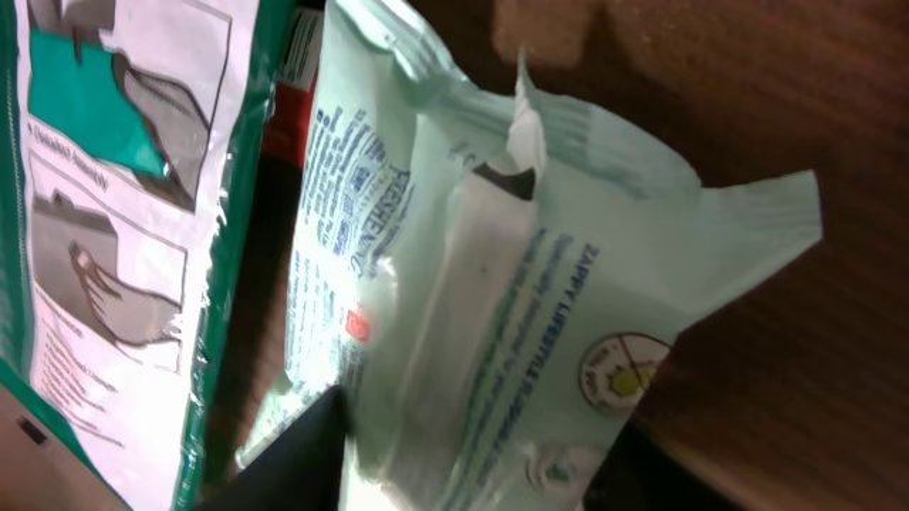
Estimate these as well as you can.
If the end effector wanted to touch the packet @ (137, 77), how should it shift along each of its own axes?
Left by 6.0 cm, then up by 6.5 cm, then forward by 2.1 cm.
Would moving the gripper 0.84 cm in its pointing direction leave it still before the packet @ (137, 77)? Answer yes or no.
Yes.
